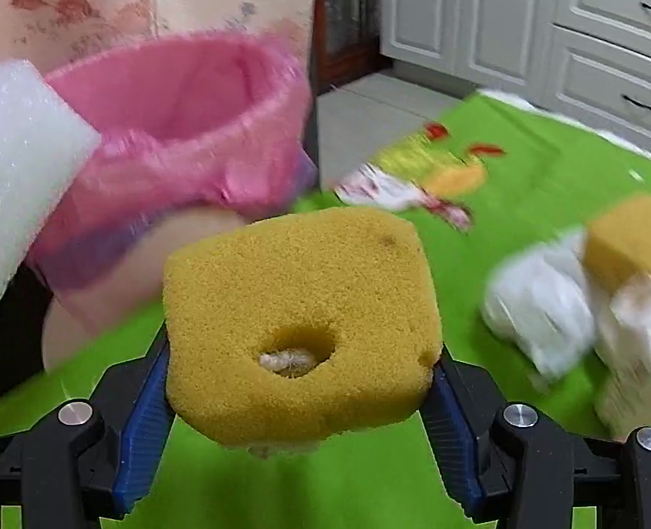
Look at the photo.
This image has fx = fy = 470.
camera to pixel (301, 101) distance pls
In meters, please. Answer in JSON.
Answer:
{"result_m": 0.276}
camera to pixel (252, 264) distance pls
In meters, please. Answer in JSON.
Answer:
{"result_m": 0.112}
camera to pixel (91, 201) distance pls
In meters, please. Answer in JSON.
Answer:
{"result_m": 0.204}
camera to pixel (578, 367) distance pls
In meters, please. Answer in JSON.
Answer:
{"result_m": 0.203}
